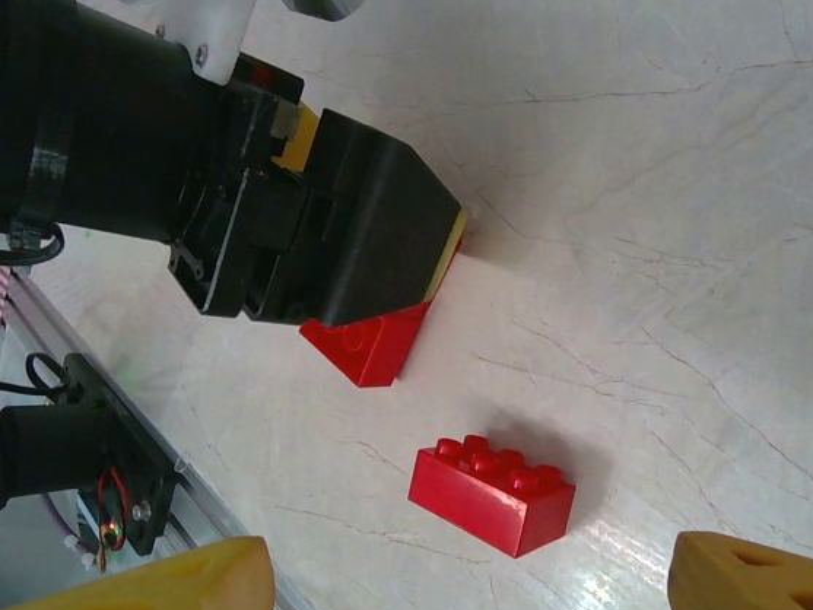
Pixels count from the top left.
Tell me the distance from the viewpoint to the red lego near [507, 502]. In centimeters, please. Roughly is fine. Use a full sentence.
In camera coordinates, the red lego near [507, 502] has a depth of 18cm.
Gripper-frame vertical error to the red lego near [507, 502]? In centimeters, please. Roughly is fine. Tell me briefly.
Move 5cm down.
